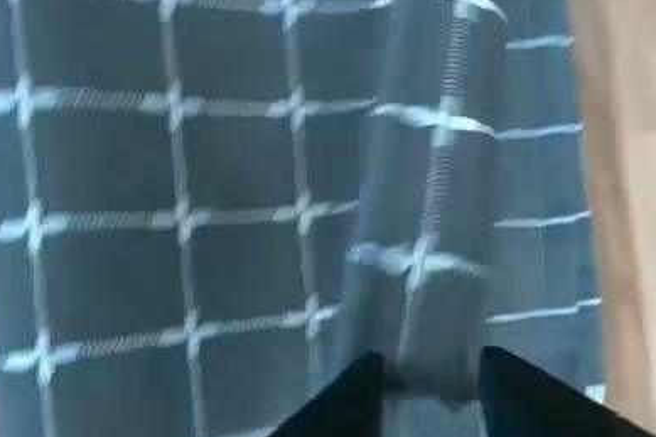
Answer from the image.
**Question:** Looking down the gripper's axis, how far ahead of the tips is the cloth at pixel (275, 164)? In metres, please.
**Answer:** approx. 0.052 metres

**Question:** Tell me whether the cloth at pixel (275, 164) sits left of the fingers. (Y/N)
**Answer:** Y

